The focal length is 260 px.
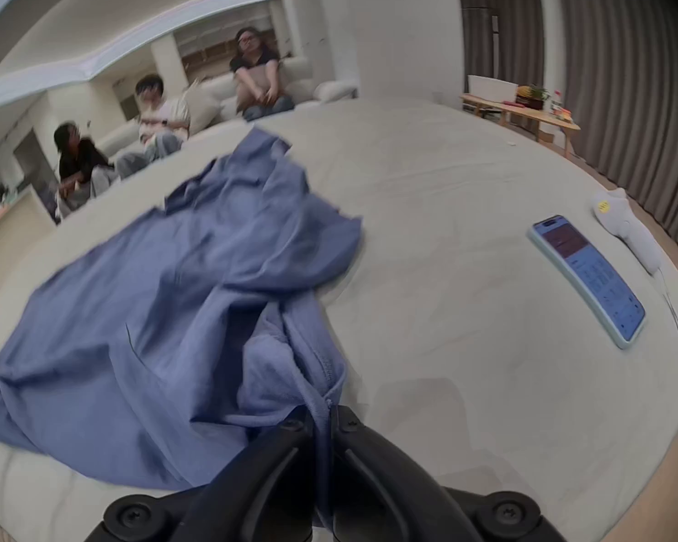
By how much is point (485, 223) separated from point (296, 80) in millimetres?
2316

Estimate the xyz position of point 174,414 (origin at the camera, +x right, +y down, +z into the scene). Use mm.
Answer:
(-93, 80, 112)

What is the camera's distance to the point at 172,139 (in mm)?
1342

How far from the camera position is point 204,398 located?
11.2 cm

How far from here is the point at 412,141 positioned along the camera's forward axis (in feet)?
1.303

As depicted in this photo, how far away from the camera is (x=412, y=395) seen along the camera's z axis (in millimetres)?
134

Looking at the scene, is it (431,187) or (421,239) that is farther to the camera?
(431,187)

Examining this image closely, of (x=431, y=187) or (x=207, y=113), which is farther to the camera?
(x=207, y=113)

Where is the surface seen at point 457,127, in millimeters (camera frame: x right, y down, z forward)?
(246, -302, 458)

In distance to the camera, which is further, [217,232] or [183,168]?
[183,168]

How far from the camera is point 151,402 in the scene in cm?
11.7

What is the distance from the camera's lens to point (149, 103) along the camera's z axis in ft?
4.834

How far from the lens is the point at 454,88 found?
1.524 meters

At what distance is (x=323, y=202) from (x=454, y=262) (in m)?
0.132

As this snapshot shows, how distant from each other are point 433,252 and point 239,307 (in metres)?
0.157

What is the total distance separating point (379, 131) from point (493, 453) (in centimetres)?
50.8

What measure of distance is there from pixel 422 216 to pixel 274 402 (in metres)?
0.210

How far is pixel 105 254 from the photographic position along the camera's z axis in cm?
29.3

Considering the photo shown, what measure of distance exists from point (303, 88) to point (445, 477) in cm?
247.4

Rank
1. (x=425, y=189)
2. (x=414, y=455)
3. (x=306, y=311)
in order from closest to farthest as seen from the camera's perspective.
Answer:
(x=414, y=455) → (x=306, y=311) → (x=425, y=189)

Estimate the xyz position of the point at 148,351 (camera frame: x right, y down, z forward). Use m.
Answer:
(-0.135, 0.055, 0.146)

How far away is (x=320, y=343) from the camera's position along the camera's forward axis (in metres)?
0.138

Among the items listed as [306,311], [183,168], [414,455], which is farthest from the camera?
[183,168]
